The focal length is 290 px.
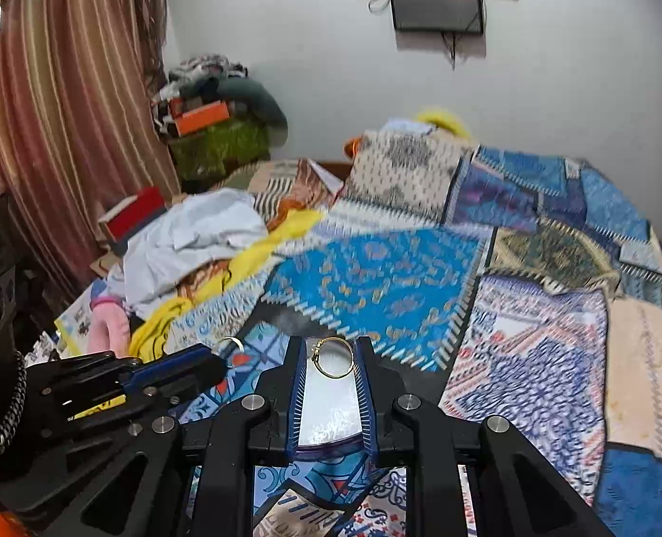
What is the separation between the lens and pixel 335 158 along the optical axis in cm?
162.3

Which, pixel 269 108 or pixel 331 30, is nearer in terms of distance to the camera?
pixel 331 30

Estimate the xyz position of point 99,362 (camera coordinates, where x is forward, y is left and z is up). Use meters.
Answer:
(0.134, 0.145, -0.058)

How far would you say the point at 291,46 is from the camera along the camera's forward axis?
48.90 inches

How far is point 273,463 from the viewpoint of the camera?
2.54 inches

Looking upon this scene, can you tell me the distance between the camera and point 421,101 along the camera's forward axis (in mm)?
1204

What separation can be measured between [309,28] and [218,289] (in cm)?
142.3

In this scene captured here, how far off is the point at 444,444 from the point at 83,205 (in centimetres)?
180.0

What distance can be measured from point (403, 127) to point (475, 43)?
2.705 ft

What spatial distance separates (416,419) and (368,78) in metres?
1.533

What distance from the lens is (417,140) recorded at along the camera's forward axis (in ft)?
1.920

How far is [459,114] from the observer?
3.816ft

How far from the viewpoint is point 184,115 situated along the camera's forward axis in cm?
118.6

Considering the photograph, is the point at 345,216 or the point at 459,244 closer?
the point at 459,244

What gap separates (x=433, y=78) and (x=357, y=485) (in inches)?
57.99

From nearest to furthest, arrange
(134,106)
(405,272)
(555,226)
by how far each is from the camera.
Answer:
1. (405,272)
2. (555,226)
3. (134,106)

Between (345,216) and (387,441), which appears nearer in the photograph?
(387,441)

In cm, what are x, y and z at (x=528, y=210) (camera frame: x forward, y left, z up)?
(51.4, -42.1, 12.6)

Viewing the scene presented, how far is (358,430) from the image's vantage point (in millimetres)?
181

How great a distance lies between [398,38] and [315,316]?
138.0cm

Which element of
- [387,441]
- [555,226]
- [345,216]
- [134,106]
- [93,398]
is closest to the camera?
[387,441]

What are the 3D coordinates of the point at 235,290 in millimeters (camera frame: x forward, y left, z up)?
(348, 117, -26)

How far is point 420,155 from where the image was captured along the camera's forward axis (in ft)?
1.858
